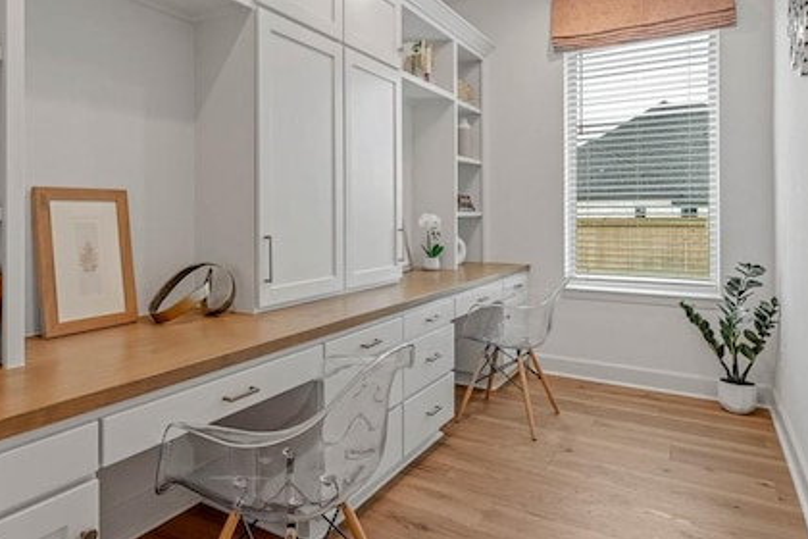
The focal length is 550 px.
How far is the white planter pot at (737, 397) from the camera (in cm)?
313.3
